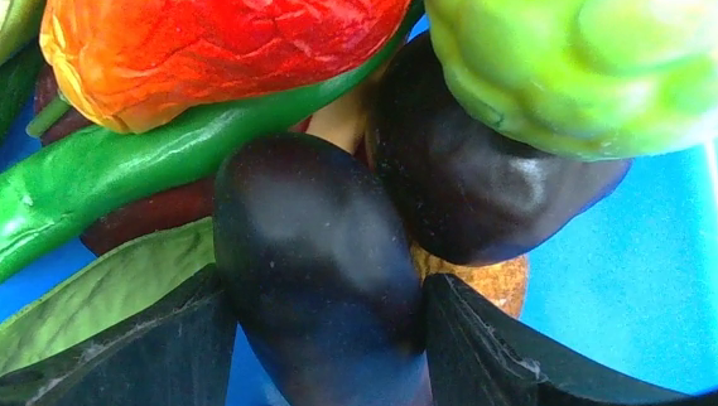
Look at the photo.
From the viewpoint of this photo, the surface at x=153, y=294 is 5.6 inches away.
The estimated distance from the surface at x=642, y=399 to the surface at x=306, y=357 is 2.6 inches.
Out of the surface at x=642, y=399 and the surface at x=200, y=167, closest to the camera is the surface at x=642, y=399.
A string stretched from the surface at x=153, y=294 to the surface at x=200, y=167 would measure 1.8 inches.
A string stretched from the surface at x=454, y=249 to the surface at x=342, y=221 would measure 1.6 inches.
